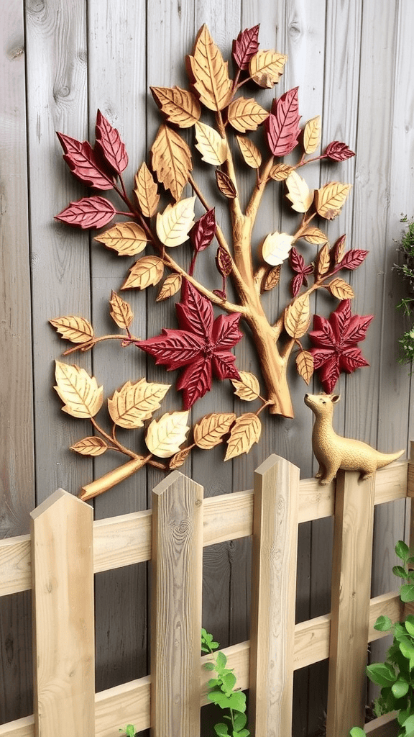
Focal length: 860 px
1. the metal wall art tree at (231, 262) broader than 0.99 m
No.
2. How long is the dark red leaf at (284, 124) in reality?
About 0.14 m.
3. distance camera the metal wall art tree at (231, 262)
About 1.75 m.
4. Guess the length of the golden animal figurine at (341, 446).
About 0.21 m.
